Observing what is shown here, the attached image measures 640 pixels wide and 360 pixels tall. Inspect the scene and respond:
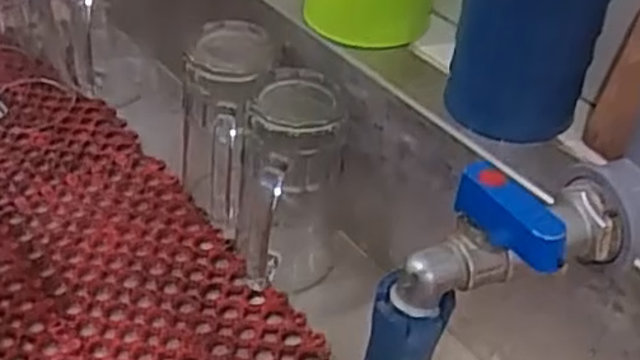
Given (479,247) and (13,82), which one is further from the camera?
(13,82)

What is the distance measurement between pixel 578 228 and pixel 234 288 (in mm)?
388

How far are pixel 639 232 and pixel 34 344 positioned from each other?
0.444m

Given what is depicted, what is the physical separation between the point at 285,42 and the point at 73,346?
0.875 feet

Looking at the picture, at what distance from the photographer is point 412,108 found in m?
0.504

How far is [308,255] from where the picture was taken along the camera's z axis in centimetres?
61.8

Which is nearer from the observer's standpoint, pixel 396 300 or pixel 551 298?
pixel 396 300

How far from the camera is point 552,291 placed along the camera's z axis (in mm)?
469

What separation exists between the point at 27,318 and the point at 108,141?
7.96 inches

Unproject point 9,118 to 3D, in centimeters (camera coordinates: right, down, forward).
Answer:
(-28.7, -5.6, 73.8)

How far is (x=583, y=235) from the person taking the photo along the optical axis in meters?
0.239

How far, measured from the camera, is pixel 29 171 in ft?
2.271

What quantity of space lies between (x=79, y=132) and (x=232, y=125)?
0.726 ft

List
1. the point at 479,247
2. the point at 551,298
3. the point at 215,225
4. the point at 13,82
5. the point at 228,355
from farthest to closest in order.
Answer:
the point at 13,82, the point at 215,225, the point at 228,355, the point at 551,298, the point at 479,247

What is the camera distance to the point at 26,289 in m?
0.593

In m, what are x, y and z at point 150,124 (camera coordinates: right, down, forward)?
(-0.158, -0.052, 0.749)

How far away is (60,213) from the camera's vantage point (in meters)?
0.655

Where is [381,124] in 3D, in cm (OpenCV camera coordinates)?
(4.1, -3.7, 54.0)

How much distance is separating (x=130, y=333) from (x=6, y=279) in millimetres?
114

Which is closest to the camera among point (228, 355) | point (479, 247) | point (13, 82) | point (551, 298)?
point (479, 247)

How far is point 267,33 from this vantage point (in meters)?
0.600

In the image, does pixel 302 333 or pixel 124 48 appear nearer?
pixel 302 333

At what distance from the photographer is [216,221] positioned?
636mm
